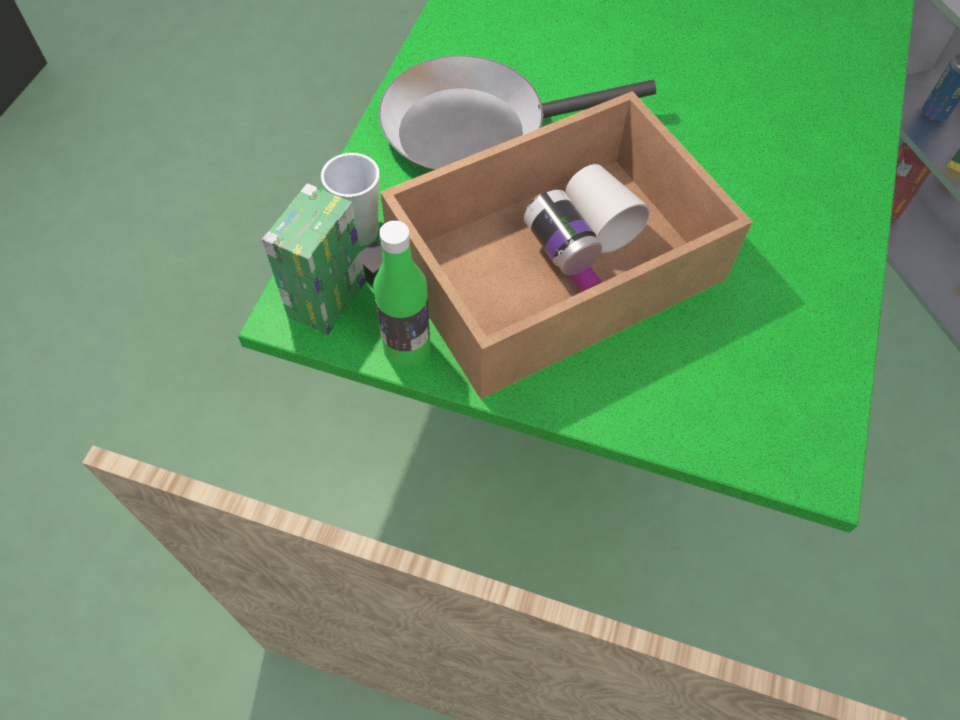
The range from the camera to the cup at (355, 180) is 1.12 m.
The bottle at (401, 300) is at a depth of 0.93 m.
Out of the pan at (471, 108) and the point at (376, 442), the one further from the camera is the point at (376, 442).
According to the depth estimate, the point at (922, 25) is 1.88 m from the camera.
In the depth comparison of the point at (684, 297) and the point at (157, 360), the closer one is the point at (684, 297).
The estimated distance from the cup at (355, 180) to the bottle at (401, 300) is 0.27 m.
